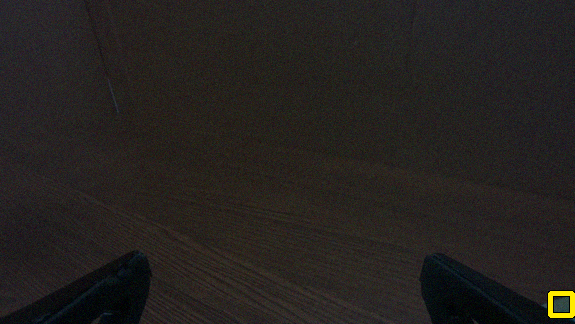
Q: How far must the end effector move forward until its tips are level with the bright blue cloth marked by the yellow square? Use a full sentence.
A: The along-axis distance from the fingertips to the bright blue cloth marked by the yellow square works out to 14.1 cm.
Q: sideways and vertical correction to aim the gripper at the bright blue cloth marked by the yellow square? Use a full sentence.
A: Lining up the fingers on the bright blue cloth marked by the yellow square means moving them 28.3 cm to the right and 18.7 cm down.
